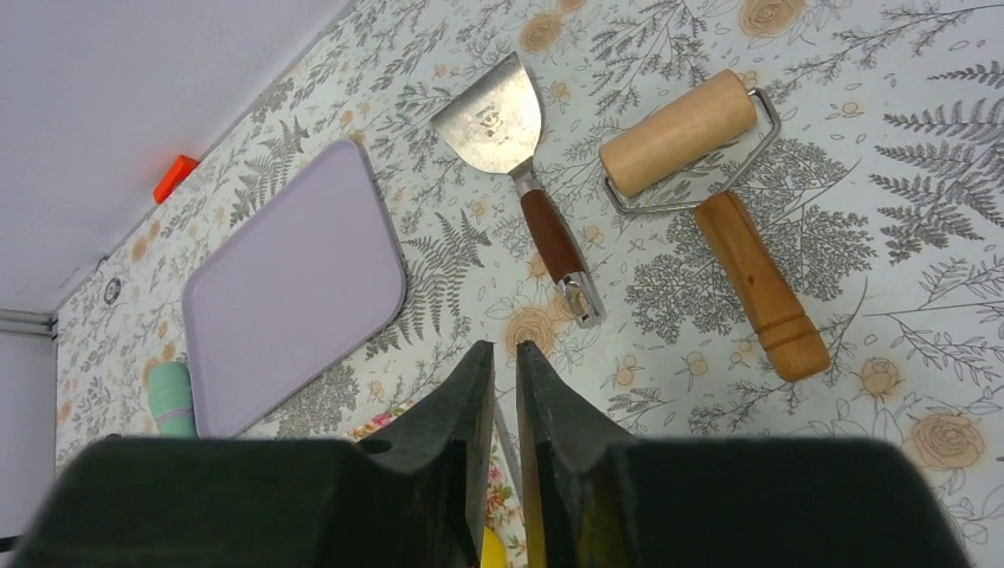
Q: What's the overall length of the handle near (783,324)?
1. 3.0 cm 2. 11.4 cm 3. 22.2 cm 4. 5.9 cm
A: 2
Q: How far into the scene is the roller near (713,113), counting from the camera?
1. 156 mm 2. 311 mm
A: 2
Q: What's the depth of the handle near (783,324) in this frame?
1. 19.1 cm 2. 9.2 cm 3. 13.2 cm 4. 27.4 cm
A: 4
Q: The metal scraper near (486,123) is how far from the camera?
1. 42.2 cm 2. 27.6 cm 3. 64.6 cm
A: 1
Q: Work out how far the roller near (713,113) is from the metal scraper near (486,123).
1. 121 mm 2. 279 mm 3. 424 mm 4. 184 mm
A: 4
